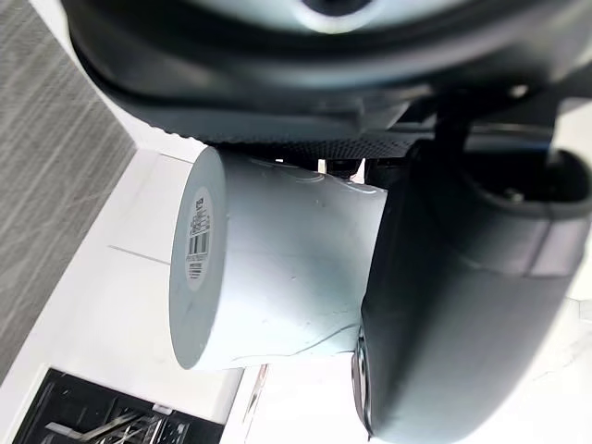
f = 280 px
[request] In this picture, how far from the camera is the spot at pixel [297, 346], in cm? Leave out the unit.
[reply] 8.1
[request] Tell me the distance from the camera to the barcode label at [196, 242]. Use cm. Leave out the unit.
[reply] 8.6
[request] How far into the scene is the spot at pixel [375, 195], counting from the camera, in cm? Leave out the unit.
[reply] 9.4
[request] I need to know: is the spot at pixel [25, 68] nearer the camera than the spot at pixel [204, 170] is?
[reply] no
[request] What's the length of the vector from the barcode label at [196, 242] to the spot at pixel [38, 41], in cm? Leave out the unit.
[reply] 109.2
